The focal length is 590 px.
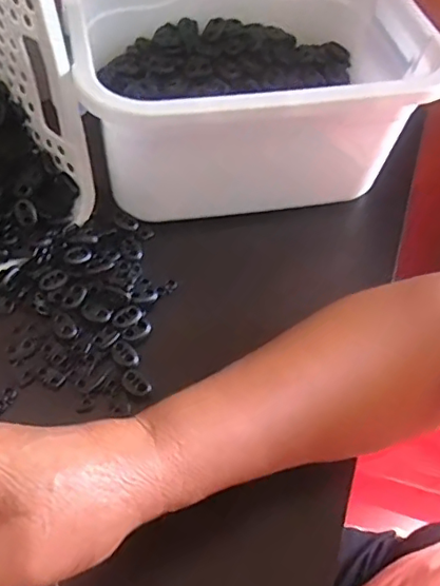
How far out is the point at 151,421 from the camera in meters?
0.271

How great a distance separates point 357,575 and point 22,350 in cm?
30.6

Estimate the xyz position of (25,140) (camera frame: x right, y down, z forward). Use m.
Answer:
(-0.142, -0.111, 0.420)

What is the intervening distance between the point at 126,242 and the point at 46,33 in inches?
6.07

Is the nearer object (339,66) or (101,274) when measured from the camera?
(101,274)

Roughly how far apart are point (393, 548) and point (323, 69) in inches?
15.63

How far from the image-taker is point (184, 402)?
11.14 inches

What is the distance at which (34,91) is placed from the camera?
1.311 ft

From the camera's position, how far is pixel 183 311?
52.2 centimetres

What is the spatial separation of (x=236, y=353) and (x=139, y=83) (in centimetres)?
25.8

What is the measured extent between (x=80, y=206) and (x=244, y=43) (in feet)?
0.645

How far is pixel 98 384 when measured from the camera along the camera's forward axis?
37.2 cm

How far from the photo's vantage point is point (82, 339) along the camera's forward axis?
38.1cm

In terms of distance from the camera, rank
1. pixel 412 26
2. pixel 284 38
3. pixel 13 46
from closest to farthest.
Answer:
1. pixel 13 46
2. pixel 412 26
3. pixel 284 38

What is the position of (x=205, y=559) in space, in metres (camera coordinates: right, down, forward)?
(-0.014, 0.232, 0.513)

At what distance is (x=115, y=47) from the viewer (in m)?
0.492

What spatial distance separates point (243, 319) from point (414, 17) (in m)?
0.275

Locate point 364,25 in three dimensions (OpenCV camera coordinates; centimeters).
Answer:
(11.7, -22.0, 50.1)

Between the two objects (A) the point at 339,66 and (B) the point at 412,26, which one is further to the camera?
(A) the point at 339,66

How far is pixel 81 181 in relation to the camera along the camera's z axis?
421 millimetres

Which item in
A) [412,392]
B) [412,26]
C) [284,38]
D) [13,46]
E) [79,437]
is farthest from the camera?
[284,38]

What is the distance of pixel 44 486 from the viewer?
22.3 cm

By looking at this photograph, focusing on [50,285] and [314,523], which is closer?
[50,285]
